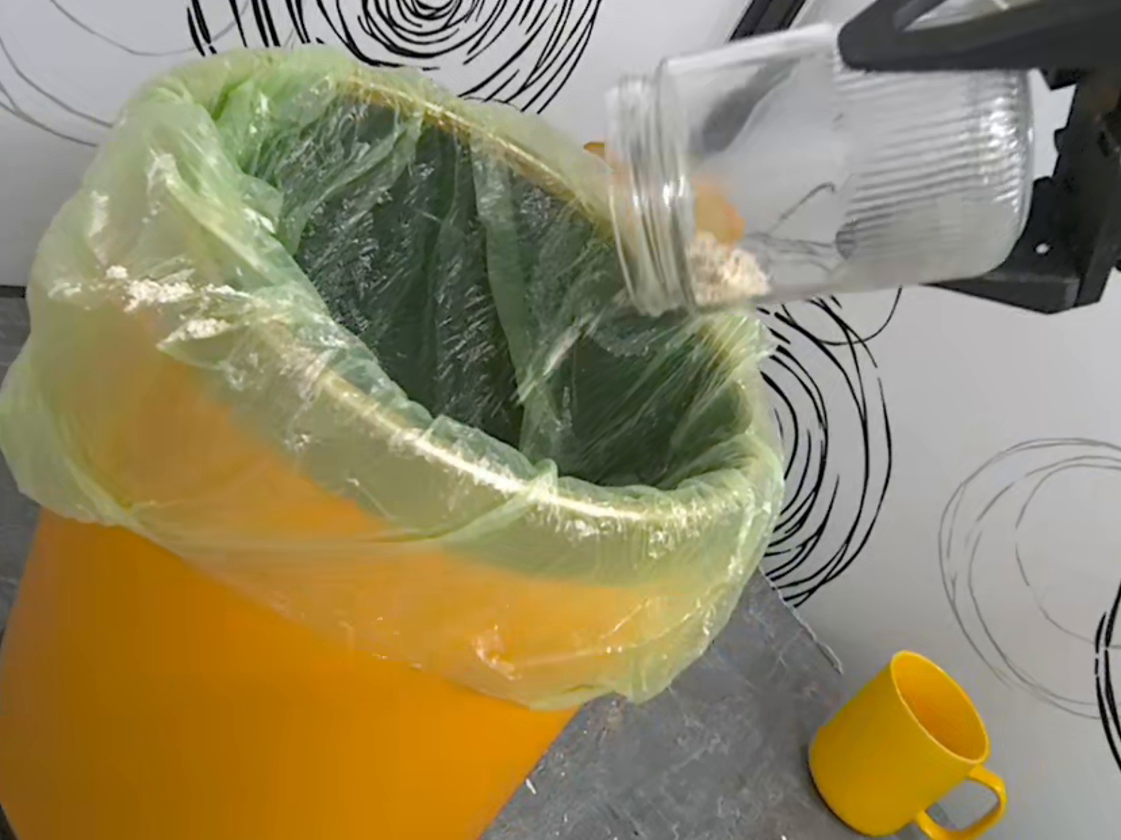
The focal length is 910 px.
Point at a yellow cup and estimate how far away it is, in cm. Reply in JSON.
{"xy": [899, 745], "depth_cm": 58.1}
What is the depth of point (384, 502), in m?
0.222
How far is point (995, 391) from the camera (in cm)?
71.2
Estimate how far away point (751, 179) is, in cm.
27.7
